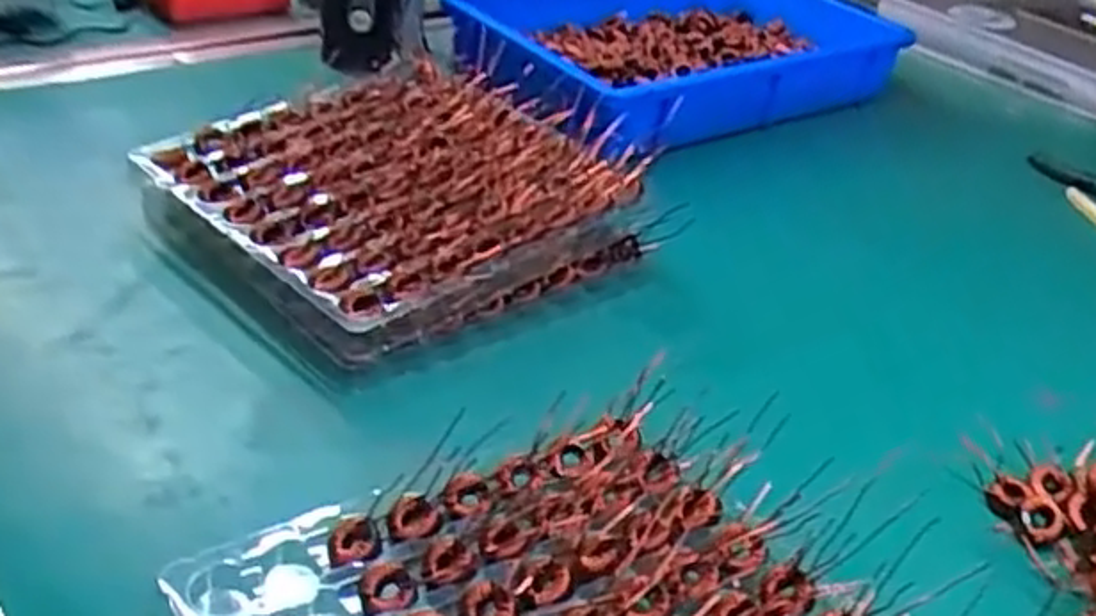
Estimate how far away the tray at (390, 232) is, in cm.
78.9
